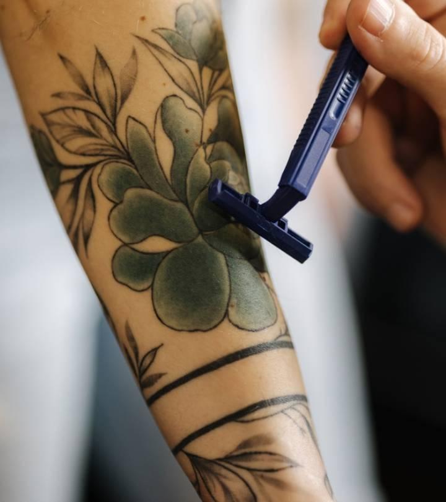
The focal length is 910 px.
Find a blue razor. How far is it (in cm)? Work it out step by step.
Location: (300, 160)
Edge pixels: (257, 233), (359, 54)
Apparent size = sqrt((359 - 257)**2 + (233 - 54)**2) = 206 px
Real size ~ 7.2 cm
Distance = focal length * real size / apparent size = 910 * 7.2 / 206 = 31.8 cm
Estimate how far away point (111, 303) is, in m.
0.319
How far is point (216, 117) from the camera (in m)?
0.330
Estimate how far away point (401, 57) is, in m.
0.351
